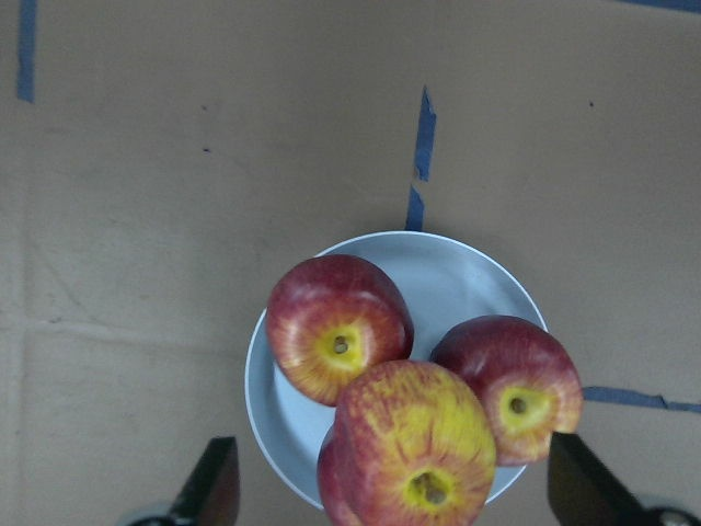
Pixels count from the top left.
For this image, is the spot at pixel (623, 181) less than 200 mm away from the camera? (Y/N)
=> N
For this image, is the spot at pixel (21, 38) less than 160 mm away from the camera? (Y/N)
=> N
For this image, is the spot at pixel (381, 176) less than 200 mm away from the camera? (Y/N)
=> N
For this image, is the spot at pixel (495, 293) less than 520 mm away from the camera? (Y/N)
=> Y
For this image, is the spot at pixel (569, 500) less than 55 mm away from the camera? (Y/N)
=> N
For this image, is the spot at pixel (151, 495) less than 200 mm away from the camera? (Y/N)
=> N
